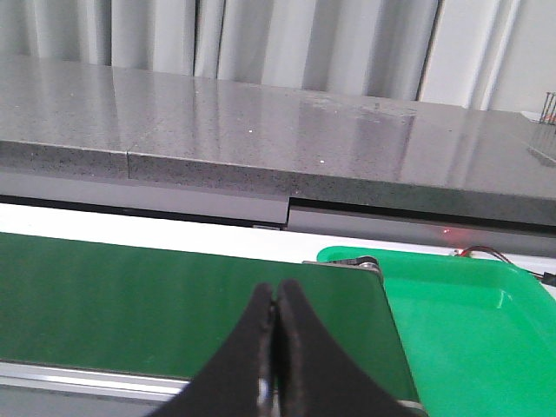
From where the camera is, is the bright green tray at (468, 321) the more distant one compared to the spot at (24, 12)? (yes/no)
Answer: no
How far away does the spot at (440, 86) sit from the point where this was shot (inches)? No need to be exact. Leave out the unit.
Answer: 43
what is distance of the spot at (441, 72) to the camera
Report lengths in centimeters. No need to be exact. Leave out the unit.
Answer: 107
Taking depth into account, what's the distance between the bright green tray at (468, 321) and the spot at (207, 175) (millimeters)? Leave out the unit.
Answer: 366
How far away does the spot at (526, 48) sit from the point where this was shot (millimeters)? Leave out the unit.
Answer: 1039
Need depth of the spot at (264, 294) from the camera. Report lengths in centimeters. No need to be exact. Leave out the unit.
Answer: 10
